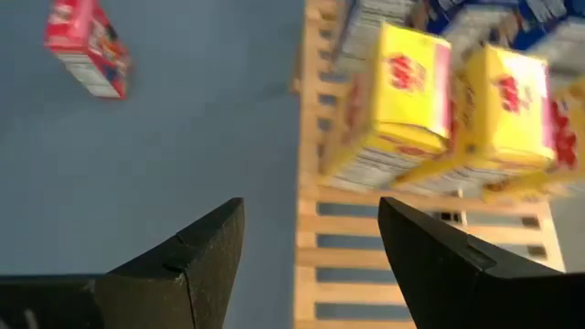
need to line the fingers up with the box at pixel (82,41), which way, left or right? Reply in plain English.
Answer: With the gripper as reference, the box at pixel (82,41) sits to the left.
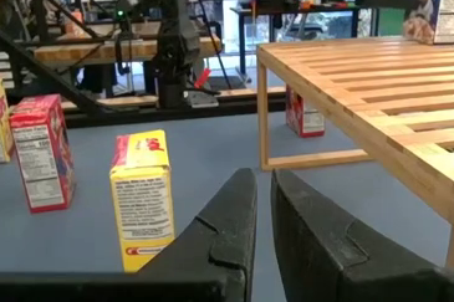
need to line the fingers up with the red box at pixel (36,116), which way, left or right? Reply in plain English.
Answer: With the gripper as reference, the red box at pixel (36,116) sits to the left.
